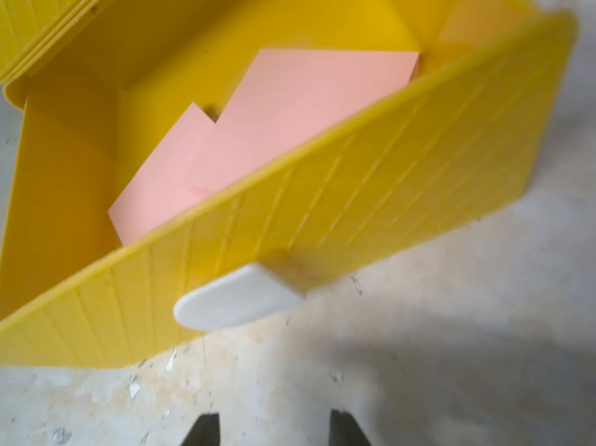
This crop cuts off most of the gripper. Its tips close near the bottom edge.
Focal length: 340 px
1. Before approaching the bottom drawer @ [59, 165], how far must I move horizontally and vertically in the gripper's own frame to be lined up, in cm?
11.0 cm to the left / 4.2 cm up.
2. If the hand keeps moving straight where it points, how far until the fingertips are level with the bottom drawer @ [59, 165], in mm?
112 mm.
